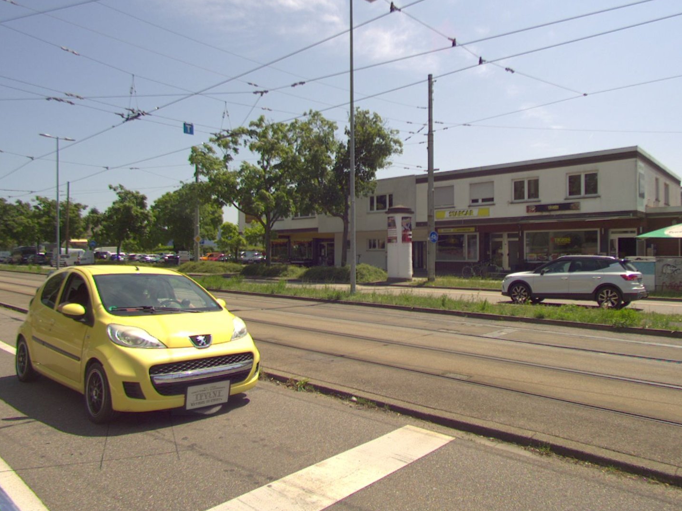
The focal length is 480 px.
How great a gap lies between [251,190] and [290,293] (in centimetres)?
1906

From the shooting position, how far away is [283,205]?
33.1 meters

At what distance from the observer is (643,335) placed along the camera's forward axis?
8984 mm

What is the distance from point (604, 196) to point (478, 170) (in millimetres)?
7720

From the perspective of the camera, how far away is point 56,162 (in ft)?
120

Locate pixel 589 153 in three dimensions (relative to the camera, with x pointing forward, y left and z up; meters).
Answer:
(25.61, -13.70, 5.46)

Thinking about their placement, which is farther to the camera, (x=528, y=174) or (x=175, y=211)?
(x=175, y=211)

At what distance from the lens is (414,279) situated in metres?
29.3

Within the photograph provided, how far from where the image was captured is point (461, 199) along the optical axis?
31.2 metres

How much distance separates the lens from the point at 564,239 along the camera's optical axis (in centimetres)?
2858

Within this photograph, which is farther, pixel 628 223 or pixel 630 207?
pixel 628 223

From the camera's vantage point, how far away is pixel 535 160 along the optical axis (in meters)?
27.7

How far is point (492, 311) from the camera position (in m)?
11.6

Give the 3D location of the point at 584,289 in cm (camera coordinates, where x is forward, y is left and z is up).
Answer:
(1370, -711, -96)

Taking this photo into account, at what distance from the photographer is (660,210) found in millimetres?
25048

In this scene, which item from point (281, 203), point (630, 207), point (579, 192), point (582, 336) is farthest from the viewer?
point (281, 203)

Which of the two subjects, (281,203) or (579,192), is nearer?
(579,192)

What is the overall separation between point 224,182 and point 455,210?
1599 centimetres

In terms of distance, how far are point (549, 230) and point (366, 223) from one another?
13486 millimetres

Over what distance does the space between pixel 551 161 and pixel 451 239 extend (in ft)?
36.6

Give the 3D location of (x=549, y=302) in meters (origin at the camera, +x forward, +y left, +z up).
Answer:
(14.37, -6.38, -1.39)

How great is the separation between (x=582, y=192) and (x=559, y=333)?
78.5ft

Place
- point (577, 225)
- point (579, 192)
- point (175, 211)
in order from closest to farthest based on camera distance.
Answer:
point (577, 225) < point (579, 192) < point (175, 211)
